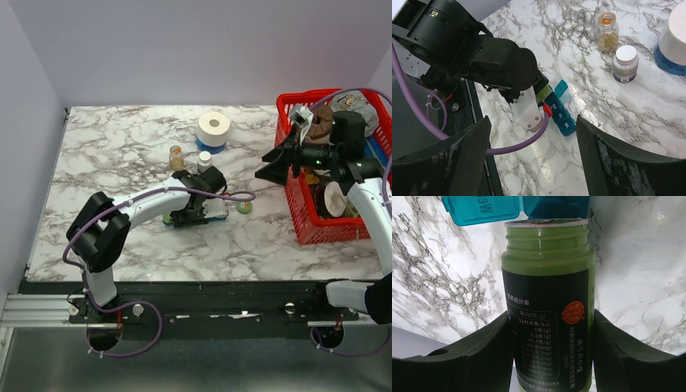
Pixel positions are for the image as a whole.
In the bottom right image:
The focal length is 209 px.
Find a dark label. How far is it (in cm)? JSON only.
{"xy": [549, 286], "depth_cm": 9.3}
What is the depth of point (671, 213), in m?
0.126
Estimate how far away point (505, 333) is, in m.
0.103
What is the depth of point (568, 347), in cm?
10.6
